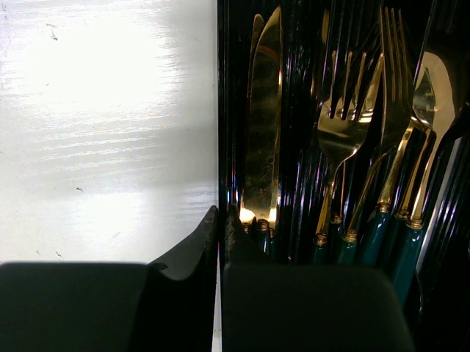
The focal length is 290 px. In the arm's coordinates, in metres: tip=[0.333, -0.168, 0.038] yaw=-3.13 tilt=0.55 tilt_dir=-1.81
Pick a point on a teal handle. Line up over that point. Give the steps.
Teal handle: pixel (371, 242)
Spot straight below the gripper: (219, 196)
Offset right in the image: about 0.087 m
Offset up in the image: about -0.026 m
Image right, in the arm's axes = (cos(yaw), sin(yaw)) = (cos(-3.13), sin(-3.13)) = (-1.000, -0.012)
Image up, in the arm's axes = (-sin(yaw), cos(yaw)) = (0.012, -1.000)
Move = offset right * image right + offset up * image up = 0.087 * (-1.000, -0.012) + (-0.026) * (0.012, -1.000) = (-0.087, 0.025) m
Goal = tip + move = (0.333, -0.168) + (-0.087, 0.025) = (0.246, -0.143) m
Distance to move = sqrt((-0.087)^2 + 0.025^2) = 0.091 m
Lined up before the move (within 0.02 m)? 0.091 >= 0.02, so no
